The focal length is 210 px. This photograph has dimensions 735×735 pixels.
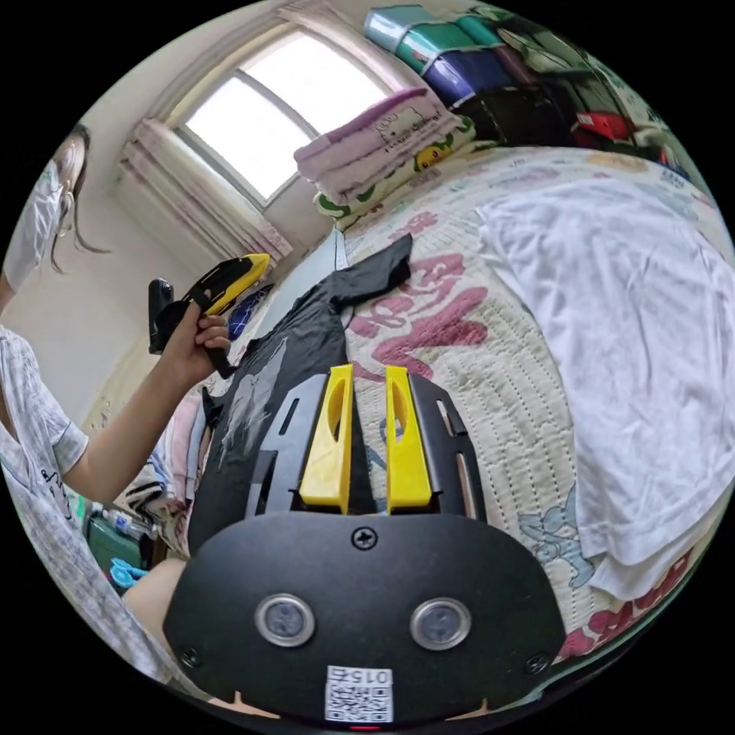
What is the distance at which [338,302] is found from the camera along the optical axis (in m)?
0.528

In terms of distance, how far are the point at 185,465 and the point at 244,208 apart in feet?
7.830

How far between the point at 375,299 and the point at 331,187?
3.971 ft

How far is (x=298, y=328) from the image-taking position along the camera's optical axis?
634 millimetres

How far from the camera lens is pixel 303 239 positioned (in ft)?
6.918

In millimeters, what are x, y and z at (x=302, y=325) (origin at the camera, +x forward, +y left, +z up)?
(631, 197, 146)

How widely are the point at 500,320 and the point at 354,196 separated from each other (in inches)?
55.88

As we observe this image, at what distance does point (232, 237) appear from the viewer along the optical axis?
1.852 m

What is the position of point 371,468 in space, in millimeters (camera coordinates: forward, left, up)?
(262, -7, -123)

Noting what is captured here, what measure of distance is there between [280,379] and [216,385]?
3.478 feet

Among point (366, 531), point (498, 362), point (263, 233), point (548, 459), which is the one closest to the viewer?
point (366, 531)

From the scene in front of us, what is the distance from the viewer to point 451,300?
0.321m

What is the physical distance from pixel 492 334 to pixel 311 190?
2.406m

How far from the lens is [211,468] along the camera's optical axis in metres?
0.547

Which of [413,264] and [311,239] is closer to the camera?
[413,264]

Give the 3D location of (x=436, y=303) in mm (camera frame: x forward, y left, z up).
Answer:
(343, -119, 119)

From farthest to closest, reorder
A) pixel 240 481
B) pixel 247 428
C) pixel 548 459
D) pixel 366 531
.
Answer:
pixel 247 428
pixel 240 481
pixel 548 459
pixel 366 531

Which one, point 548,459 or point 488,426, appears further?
point 488,426

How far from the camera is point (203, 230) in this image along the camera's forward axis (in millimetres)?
1702

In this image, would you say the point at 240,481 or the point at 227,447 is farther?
the point at 227,447

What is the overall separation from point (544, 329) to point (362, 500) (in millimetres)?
290

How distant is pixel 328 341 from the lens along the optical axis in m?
0.468

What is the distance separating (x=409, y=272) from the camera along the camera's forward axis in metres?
0.445
